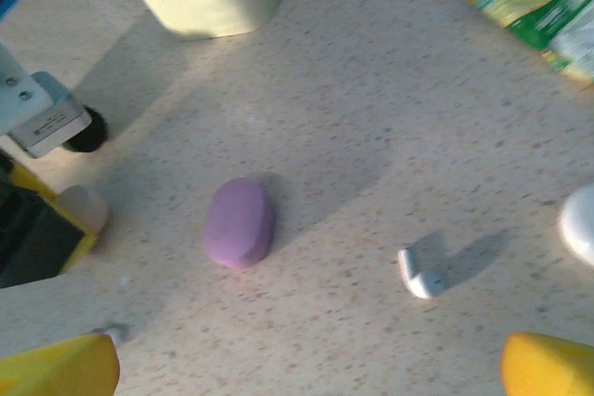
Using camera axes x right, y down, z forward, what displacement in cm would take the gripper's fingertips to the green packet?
[16.5, -16.3, 15.3]
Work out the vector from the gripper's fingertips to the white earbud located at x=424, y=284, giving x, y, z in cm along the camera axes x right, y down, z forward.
[6.4, 0.5, 11.4]
